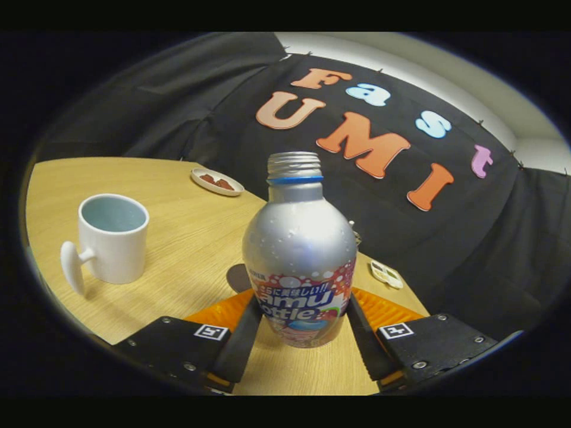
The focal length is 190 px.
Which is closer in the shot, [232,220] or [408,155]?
[232,220]

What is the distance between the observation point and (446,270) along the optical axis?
0.72m

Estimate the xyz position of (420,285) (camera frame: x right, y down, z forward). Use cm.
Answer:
(70.4, 42.7, 77.3)

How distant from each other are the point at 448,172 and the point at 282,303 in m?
0.98

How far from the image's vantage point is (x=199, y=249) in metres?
0.31

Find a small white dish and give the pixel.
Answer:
(216, 182)

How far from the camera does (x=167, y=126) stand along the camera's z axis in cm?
65.0

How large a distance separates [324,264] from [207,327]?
72 millimetres

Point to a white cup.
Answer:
[113, 238]

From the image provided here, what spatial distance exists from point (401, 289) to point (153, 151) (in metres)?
1.21

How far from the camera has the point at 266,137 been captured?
0.81m

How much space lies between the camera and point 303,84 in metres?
0.72

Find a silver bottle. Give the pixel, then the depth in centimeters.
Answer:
(299,250), 8.8 centimeters

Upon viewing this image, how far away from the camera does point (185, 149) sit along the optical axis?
78.9 centimetres

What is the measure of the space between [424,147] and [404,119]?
17.2 centimetres

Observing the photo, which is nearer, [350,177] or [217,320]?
[217,320]

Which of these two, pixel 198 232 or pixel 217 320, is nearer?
pixel 217 320

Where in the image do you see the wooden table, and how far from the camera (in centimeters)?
(192, 238), 32.9 centimeters

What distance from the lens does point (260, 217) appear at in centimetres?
10.4

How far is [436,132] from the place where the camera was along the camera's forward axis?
63.1 centimetres

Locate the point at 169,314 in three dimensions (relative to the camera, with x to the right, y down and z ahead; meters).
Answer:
(-0.134, 0.126, 0.162)
